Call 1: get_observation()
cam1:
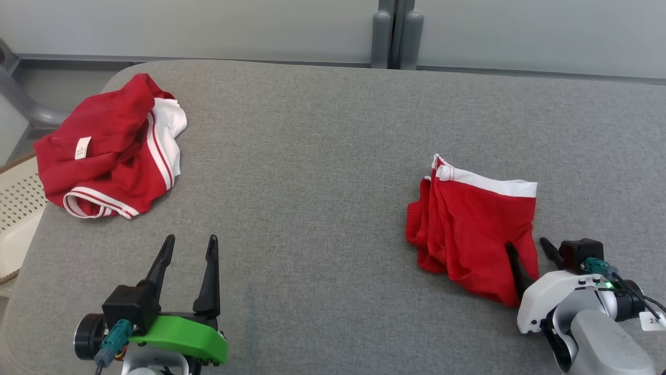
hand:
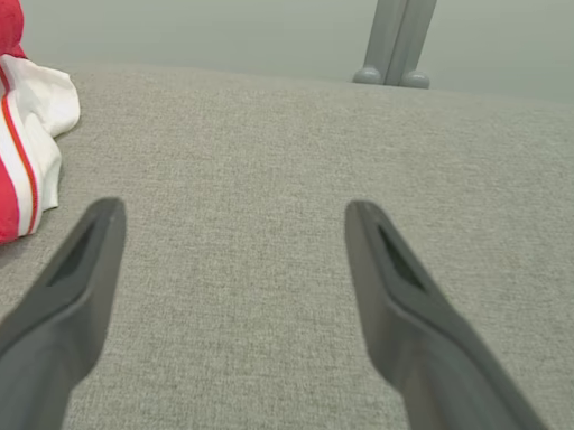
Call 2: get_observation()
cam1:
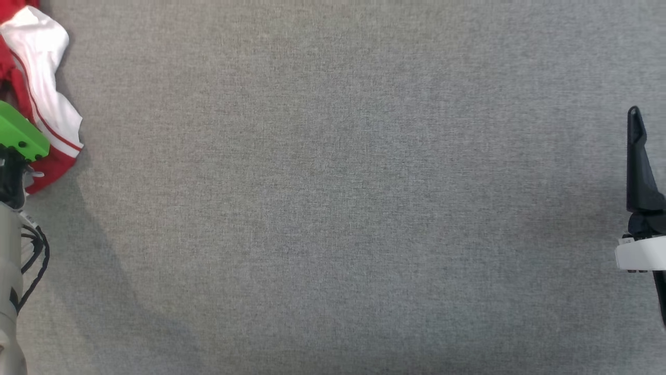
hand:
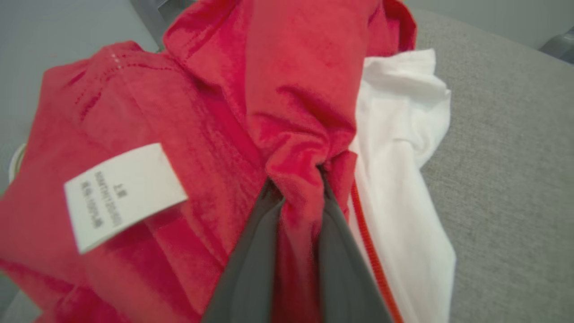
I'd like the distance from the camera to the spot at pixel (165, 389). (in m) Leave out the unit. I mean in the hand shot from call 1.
0.210
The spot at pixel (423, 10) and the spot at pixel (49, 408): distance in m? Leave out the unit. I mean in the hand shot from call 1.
0.765
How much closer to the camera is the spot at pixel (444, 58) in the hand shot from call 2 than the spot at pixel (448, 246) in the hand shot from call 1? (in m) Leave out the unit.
0.138
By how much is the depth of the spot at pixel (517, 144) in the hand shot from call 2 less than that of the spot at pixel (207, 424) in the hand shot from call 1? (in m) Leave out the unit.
0.080
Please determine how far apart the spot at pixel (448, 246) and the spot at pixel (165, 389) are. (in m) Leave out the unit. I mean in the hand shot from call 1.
0.160
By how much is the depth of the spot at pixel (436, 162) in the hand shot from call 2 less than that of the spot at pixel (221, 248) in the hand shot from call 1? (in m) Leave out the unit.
0.152
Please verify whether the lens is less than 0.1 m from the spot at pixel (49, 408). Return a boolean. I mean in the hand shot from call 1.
True
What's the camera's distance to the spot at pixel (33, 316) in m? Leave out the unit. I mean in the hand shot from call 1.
0.075
